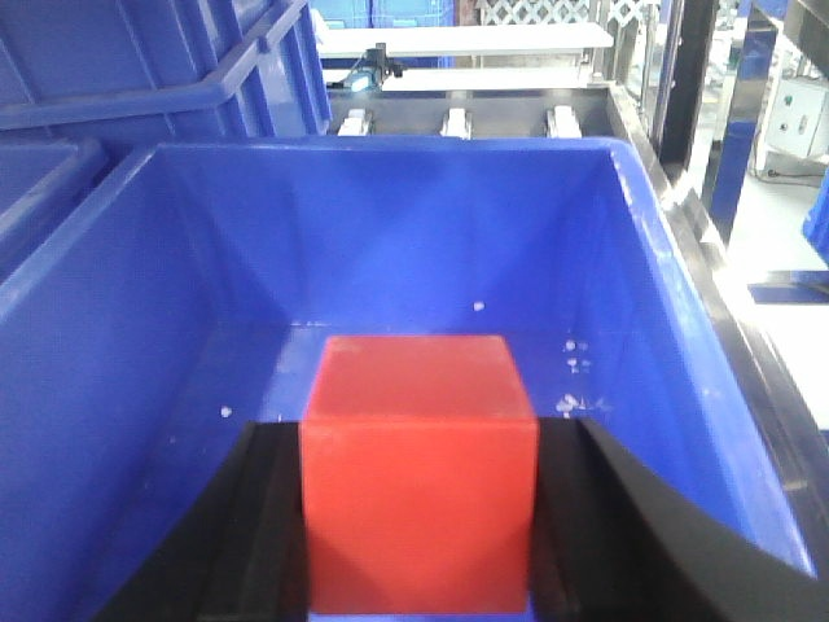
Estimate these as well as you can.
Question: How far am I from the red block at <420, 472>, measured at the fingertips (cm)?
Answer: roughly 2.3 centimetres

